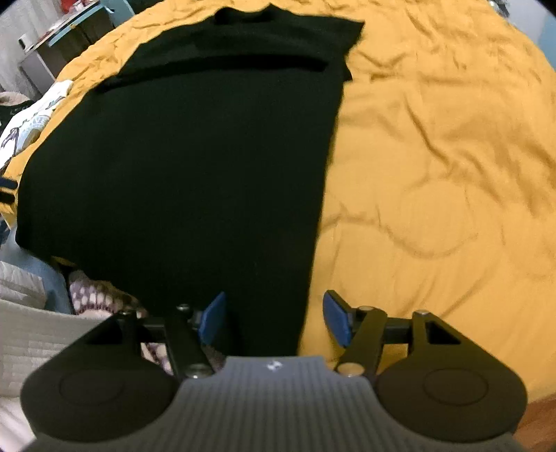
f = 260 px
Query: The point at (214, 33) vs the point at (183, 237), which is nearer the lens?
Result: point at (183, 237)
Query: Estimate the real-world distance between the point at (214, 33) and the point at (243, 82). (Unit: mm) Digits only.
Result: 198
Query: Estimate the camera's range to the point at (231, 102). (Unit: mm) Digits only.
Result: 273
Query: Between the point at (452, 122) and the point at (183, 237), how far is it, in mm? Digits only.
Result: 297
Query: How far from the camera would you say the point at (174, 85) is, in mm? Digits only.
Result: 325
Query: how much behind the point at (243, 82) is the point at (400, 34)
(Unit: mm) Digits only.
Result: 51
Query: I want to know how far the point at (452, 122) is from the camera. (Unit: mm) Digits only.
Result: 220
